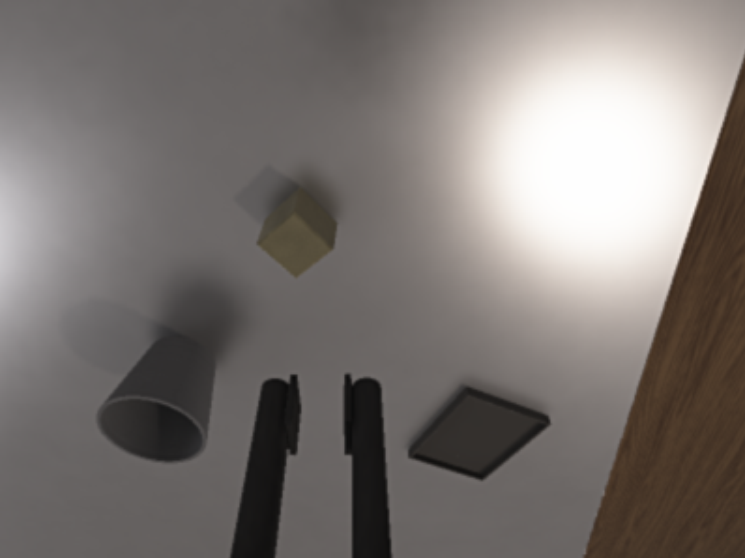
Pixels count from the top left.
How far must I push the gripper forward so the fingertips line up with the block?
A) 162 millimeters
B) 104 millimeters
A
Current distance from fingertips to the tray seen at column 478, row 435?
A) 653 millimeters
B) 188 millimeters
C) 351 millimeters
C
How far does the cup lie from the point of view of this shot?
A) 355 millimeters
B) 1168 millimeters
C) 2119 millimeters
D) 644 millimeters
A
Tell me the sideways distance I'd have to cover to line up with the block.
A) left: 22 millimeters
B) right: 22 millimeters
A
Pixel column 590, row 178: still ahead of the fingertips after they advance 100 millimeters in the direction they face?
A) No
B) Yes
B
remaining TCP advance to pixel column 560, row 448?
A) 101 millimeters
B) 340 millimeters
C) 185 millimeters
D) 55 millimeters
C
